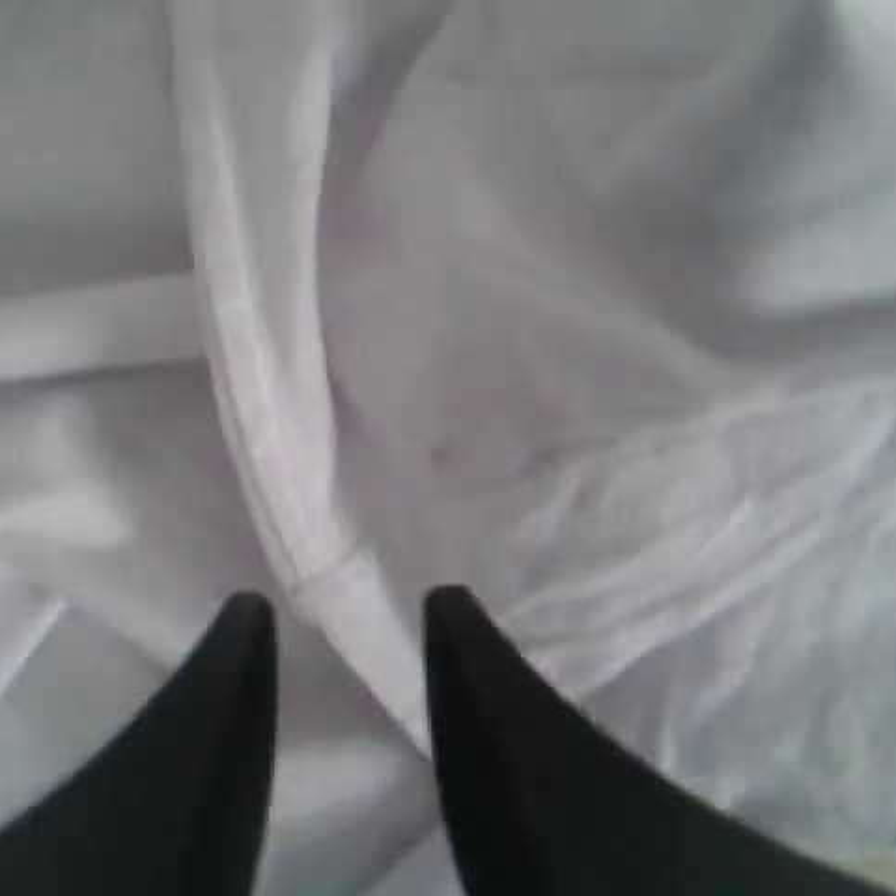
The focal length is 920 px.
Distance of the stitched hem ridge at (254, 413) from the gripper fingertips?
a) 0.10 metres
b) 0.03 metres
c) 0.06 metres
a
